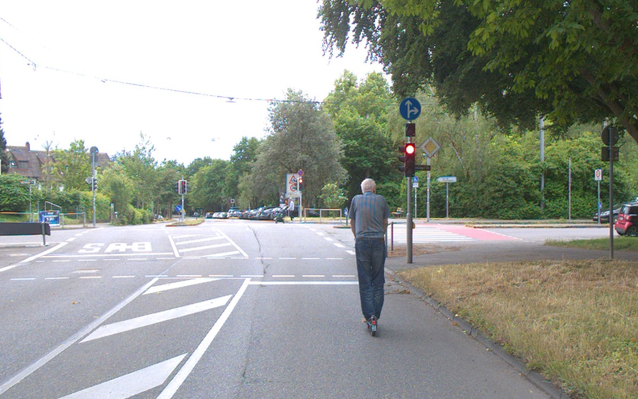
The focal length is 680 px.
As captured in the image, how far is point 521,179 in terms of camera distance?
4828 centimetres

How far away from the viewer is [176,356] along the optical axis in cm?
716

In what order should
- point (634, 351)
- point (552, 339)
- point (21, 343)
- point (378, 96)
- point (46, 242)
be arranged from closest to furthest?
point (634, 351) < point (552, 339) < point (21, 343) < point (46, 242) < point (378, 96)

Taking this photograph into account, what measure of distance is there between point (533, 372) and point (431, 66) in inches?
622

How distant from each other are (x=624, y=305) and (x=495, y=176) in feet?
136

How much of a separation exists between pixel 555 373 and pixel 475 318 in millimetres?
3048

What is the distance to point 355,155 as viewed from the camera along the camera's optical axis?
67.9 metres

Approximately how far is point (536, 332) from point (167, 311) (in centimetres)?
553

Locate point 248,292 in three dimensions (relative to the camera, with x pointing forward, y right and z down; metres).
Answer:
(12.58, -1.30, 1.63)

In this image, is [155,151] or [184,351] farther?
[155,151]

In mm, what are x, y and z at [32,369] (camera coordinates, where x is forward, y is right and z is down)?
(6534, -2714, 1538)

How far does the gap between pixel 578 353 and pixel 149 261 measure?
49.2 ft

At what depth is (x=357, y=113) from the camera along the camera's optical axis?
70408mm

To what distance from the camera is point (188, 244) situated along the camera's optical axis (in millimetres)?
25534

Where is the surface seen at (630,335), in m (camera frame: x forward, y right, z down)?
(6.39, 2.99, 1.25)

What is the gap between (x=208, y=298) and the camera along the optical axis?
38.3 feet

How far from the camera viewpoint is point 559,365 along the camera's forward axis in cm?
590

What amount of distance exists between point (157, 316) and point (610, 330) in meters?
6.12

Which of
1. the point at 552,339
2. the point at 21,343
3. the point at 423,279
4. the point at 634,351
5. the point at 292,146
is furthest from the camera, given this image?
the point at 292,146

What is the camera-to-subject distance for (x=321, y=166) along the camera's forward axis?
61.6 meters

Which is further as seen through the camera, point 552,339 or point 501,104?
point 501,104

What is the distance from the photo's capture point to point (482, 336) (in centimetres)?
812

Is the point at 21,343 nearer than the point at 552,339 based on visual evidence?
No
